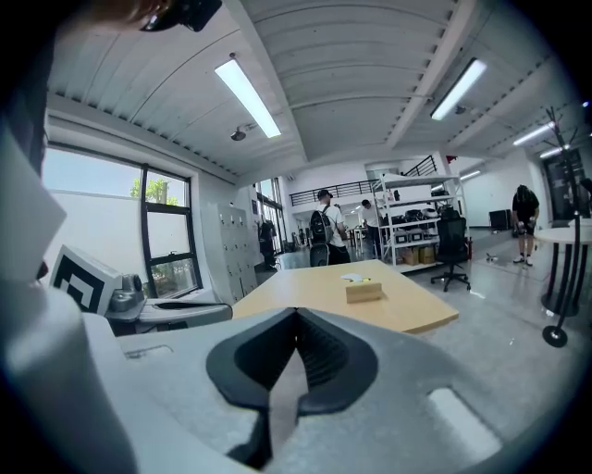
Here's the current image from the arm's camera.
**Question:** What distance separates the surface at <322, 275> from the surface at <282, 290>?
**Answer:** They're about 0.37 m apart.

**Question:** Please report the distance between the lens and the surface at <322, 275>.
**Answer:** It's about 1.10 m away.

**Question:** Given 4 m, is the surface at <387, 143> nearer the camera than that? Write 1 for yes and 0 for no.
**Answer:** 1

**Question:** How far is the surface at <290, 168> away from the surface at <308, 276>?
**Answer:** 2.58 m

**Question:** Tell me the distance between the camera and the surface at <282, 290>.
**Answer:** 0.88 m from the camera.

